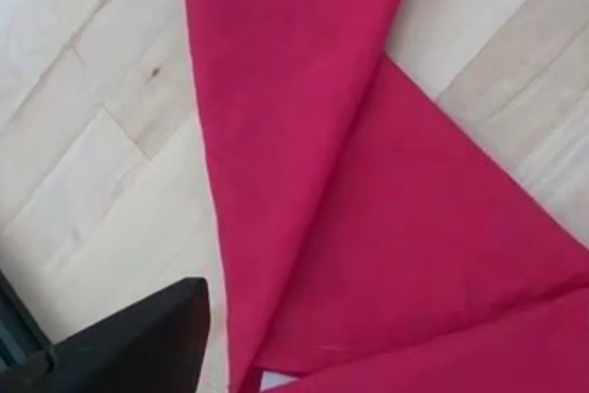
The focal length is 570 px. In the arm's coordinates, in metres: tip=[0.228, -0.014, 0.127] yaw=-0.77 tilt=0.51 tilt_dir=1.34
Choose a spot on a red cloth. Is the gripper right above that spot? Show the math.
Red cloth: at (410, 281)
Spot straight below the gripper: (469, 279)
Gap right in the image ≈ -0.026 m
Gap up in the image ≈ 0.000 m
Image right, in the arm's axes = (cos(yaw), sin(yaw)) = (cos(-0.77), sin(-0.77)) = (0.718, -0.696)
Image up, in the arm's axes = (-sin(yaw), cos(yaw)) = (0.696, 0.718)
Move = gap right × image right + gap up × image up = -0.026 × (0.718, -0.696) + 0.000 × (0.696, 0.718) = (-0.019, 0.018) m
Goal = tip + move = (0.228, -0.014) + (-0.019, 0.018) = (0.209, 0.004) m
Length of the move = √((-0.019)² + 0.018²) = 0.026 m
Lined up (within 0.02 m)? 0.026 ≥ 0.02, so no
